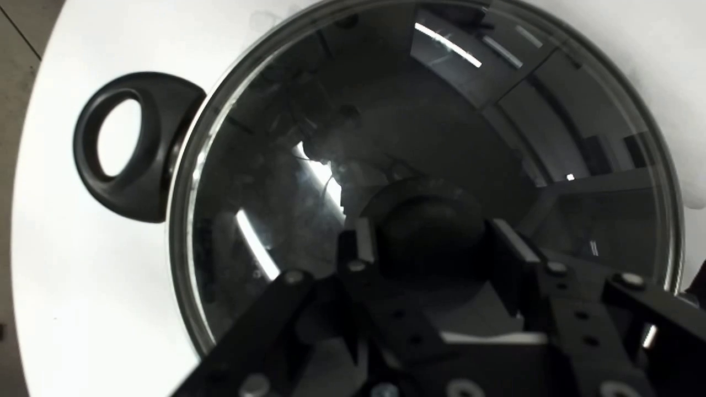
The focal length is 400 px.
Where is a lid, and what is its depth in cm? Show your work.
Location: (449, 102)
Endpoints: (173, 190), (654, 124)
Size in pixels = √((654 - 173)² + (190 - 124)²) = 486 px
Actual size ≈ 24.2 cm
Depth = focal length × actual size / size in pixels = 400 × 24.2 / 486 = 19.9 cm
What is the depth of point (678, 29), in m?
0.288
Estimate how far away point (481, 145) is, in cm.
20.8
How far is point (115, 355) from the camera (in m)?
0.334
